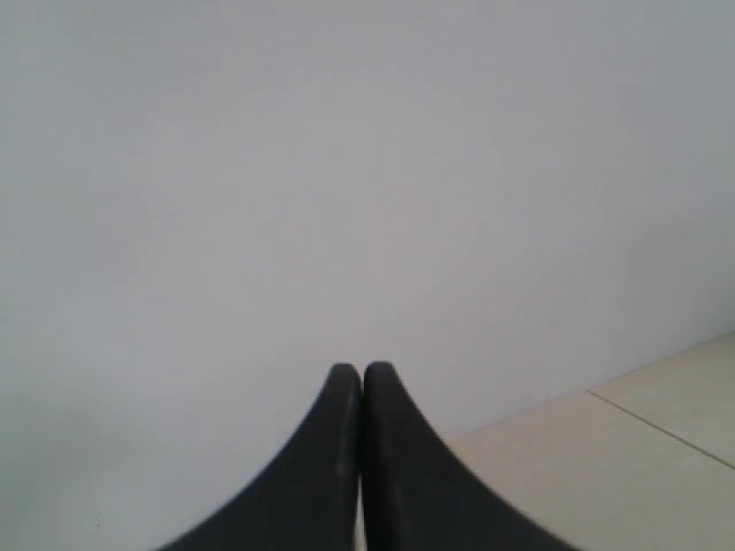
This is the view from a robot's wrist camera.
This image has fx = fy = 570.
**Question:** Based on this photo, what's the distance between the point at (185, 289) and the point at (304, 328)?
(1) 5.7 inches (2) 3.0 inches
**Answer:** 1

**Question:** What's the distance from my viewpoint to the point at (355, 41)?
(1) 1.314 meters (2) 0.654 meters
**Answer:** 2

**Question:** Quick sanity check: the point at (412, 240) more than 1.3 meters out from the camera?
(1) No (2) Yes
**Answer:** 1

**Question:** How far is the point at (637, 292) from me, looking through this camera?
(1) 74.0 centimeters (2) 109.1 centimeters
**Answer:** 1

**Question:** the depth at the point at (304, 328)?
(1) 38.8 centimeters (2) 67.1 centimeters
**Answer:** 2

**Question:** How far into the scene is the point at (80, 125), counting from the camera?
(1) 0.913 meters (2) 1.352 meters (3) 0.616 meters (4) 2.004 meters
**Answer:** 3

